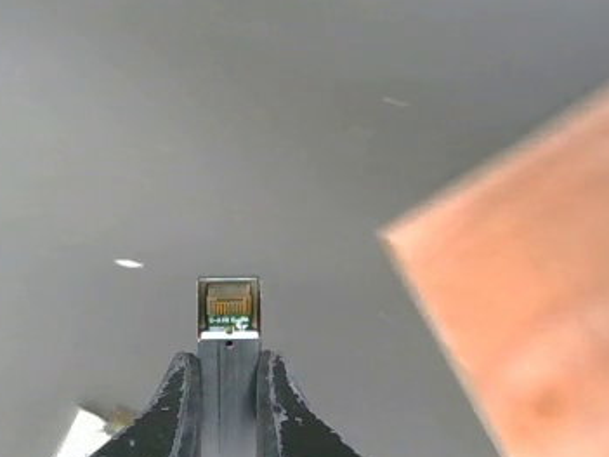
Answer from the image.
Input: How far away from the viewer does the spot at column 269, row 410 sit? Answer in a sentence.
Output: The spot at column 269, row 410 sits about 0.107 meters away.
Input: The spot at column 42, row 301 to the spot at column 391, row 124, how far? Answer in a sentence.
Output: That's roughly 0.176 meters.
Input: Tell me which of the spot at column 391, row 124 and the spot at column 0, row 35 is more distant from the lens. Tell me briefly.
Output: The spot at column 391, row 124.
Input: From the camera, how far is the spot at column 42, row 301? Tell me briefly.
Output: Approximately 0.281 meters.
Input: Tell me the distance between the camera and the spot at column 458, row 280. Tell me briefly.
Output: Looks like 0.321 meters.
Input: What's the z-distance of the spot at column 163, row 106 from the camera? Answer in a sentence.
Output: The camera is 0.296 meters from the spot at column 163, row 106.
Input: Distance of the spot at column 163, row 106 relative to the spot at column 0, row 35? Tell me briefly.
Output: 0.073 meters
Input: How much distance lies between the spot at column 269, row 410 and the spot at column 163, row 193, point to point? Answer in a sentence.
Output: They're about 0.202 meters apart.
